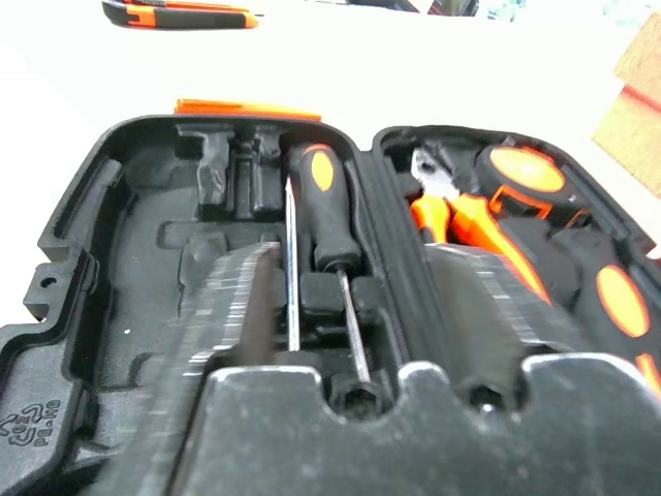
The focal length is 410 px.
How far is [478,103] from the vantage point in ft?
1.267

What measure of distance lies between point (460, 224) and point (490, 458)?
0.179m

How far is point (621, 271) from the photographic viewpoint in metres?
0.201

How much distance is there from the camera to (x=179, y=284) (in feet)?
0.562

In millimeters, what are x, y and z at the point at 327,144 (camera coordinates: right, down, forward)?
(2, -62, 250)

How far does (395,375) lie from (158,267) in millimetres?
117

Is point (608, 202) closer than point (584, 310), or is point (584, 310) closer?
point (584, 310)

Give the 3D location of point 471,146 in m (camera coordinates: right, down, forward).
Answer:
(0.096, -0.065, 0.266)

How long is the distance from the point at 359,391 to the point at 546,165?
0.815 feet

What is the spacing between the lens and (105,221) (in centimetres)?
19.1

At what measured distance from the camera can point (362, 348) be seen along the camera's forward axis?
163 mm

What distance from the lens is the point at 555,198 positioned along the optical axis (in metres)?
0.227

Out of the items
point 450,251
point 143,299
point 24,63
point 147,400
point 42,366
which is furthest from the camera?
point 24,63

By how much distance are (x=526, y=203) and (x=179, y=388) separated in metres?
0.214

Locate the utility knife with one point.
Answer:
[181,11]

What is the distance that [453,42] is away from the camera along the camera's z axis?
495 millimetres

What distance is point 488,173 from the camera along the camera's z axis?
23.8 centimetres

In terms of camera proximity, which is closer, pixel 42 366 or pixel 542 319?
pixel 542 319
